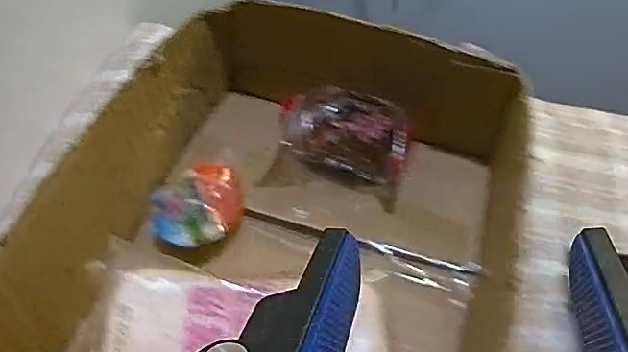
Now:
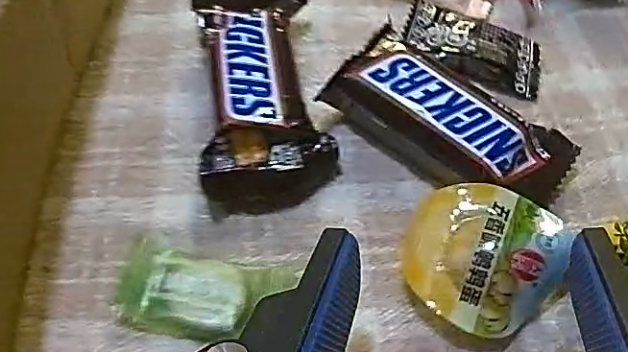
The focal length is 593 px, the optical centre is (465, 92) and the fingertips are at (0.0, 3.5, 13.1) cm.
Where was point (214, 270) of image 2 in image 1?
out of view
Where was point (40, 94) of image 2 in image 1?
[492, 337]
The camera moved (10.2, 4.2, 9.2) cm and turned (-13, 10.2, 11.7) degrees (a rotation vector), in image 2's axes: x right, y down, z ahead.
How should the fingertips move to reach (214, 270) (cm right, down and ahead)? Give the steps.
Match in image 1: out of view, so can't triangulate
Estimated depth ≈ 14.2 cm
Right of the camera ≈ -6.6 cm
Down from the camera ≈ 4.7 cm
From the fingertips = (right, down, depth) - fingertips = (-6.6, 4.7, 14.2) - (0.0, 3.5, 13.1) = (-6.6, 1.2, 1.1) cm
Would closing now pinch that exact spot? no
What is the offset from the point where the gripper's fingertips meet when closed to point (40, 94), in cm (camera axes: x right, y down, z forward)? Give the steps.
Match in image 1: (492, 337)
Lens distortion: too large to triangulate
Estimated depth ≈ 13.7 cm
Right of the camera ≈ -12.1 cm
Down from the camera ≈ 0.1 cm
From the fingertips = (right, down, depth) - fingertips = (-12.1, 0.1, 13.7) - (0.0, 3.5, 13.1) = (-12.1, -3.4, 0.6) cm
Would closing now pinch that exact spot? no
